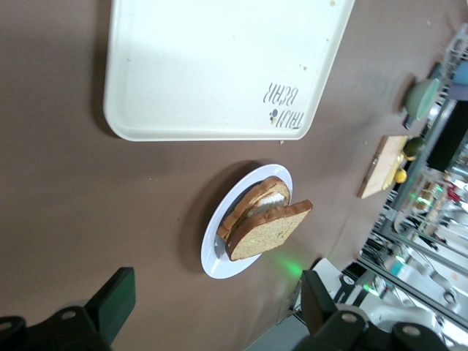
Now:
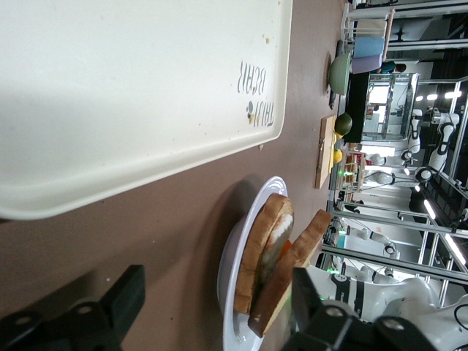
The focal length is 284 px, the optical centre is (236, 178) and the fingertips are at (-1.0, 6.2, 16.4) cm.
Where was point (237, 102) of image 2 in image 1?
[260, 108]
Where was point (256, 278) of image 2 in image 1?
[238, 222]
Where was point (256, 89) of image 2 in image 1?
[284, 101]
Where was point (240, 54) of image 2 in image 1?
[272, 76]
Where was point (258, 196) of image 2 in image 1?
[255, 171]
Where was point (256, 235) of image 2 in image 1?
[248, 197]
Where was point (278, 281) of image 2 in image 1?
[247, 225]
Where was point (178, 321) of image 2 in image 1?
[181, 223]
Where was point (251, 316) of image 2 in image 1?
[226, 243]
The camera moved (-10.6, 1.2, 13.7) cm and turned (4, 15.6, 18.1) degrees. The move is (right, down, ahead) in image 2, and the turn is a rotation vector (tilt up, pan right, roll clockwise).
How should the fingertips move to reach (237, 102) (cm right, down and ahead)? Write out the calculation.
Same point in image 1: (260, 108)
Lens distortion: small
Corrected for the turn = (260, 108) rotated by (-4, -15.6, -18.1) degrees = (163, 135)
Shift in x = 163 − 237 = -74 px
Pixels from centre = 163 − 236 = -73 px
Depth = (focal length × move right − pixels from centre × move ahead) / shift = (284 × (-10.6) − (-73) × 13.7) / (-74) = (-3010.4 − (-1000.1)) / (-74) = -2010.3 / (-74) = 27.2 cm
Right of the camera = (x − centre x) × depth / focal length = (237 − 236) × 27.2 / 284 = 0.1 cm
Down from the camera = (y − centre y) × depth / focal length = (102 − 178) × 27.2 / 284 = -7.3 cm
Offset = (right, down, depth) − fingertips = (0.1, -7.3, 27.2) − (-1.0, 6.2, 16.4) = (1.1, -13.5, 10.8) cm
If I closed now, would that point be between the fingertips? no
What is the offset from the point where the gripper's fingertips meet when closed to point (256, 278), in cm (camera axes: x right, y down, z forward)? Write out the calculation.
Same point in image 1: (238, 222)
Lens distortion: small
Corrected for the turn = (238, 222) rotated by (-4, -15.6, -18.1) degrees = (177, 253)
Shift in x = 177 − 256 = -79 px
Pixels from centre = 177 − 236 = -59 px
Depth = (focal length × move right − pixels from centre × move ahead) / shift = (284 × (-10.6) − (-59) × 13.7) / (-79) = (-3010.4 − (-808.3)) / (-79) = -2202.1 / (-79) = 27.9 cm
Right of the camera = (x − centre x) × depth / focal length = (256 − 236) × 27.9 / 284 = 2.0 cm
Down from the camera = (y − centre y) × depth / focal length = (278 − 178) × 27.9 / 284 = 9.8 cm
Offset = (right, down, depth) − fingertips = (2.0, 9.8, 27.9) − (-1.0, 6.2, 16.4) = (3.0, 3.6, 11.5) cm
If I closed now, would that point be between the fingertips? no
